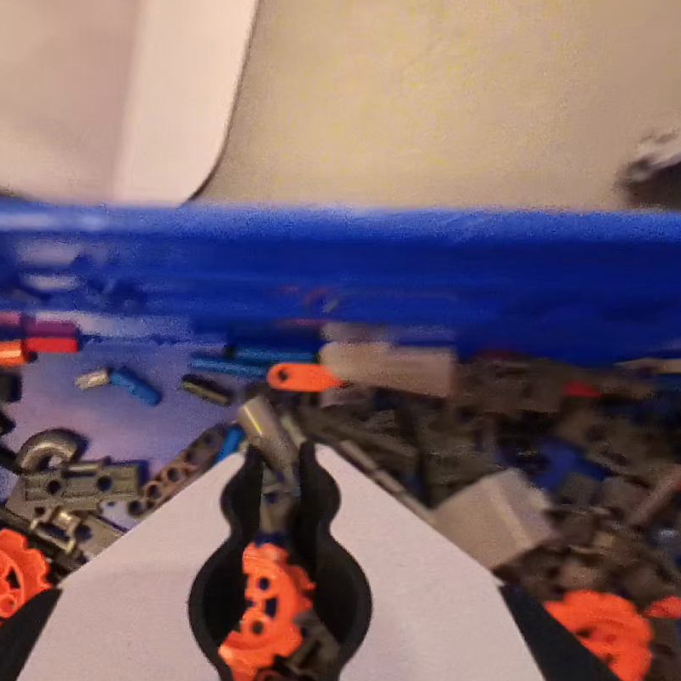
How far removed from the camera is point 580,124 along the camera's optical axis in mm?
234

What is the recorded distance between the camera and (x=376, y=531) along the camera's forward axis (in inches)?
4.03

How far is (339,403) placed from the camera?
8.17 inches

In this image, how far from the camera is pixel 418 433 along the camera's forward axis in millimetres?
205

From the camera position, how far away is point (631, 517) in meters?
0.216

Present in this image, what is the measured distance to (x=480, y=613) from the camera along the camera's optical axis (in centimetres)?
8.5

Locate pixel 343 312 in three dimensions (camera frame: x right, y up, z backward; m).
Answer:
(0.000, 0.005, -0.175)

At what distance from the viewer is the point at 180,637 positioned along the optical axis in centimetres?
7.8

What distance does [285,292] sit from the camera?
0.158m

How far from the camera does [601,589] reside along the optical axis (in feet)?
0.702
